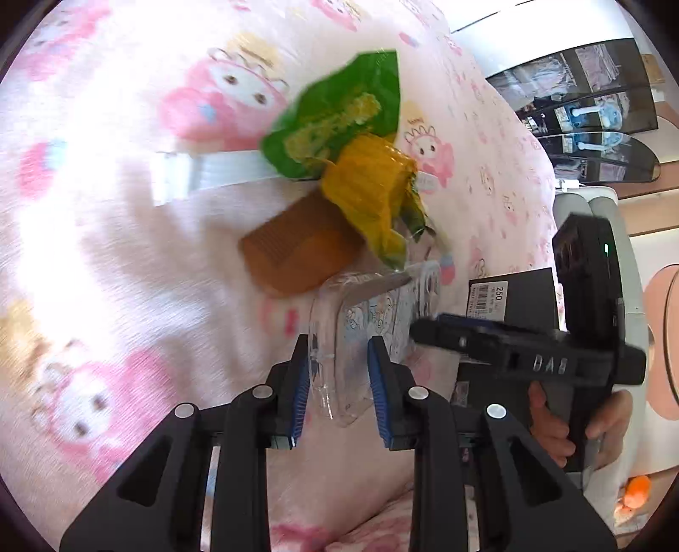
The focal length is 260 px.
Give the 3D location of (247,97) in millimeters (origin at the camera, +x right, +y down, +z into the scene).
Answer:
(-43, -87, 99)

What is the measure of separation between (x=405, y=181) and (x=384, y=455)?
0.171 meters

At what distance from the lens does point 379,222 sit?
13.0 cm

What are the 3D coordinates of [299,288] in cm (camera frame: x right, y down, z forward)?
(-1.8, 0.6, 12.0)

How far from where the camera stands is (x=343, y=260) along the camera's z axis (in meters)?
0.139

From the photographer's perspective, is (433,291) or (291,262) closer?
(291,262)

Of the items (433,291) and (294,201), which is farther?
(433,291)

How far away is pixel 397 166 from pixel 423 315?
0.329ft

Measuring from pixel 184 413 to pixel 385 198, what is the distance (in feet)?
0.410

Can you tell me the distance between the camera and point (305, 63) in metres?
0.126

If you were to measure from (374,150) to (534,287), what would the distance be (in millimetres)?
227

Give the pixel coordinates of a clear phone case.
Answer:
[365, 314]

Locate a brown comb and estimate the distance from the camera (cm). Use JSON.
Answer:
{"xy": [293, 259], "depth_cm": 11.9}

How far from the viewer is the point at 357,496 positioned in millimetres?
123

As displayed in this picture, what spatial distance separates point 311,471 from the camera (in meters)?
0.109

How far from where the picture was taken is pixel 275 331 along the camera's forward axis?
109 millimetres

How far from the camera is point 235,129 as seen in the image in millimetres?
96

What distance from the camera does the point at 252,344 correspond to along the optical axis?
10.1cm

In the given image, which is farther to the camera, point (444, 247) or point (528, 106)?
point (528, 106)
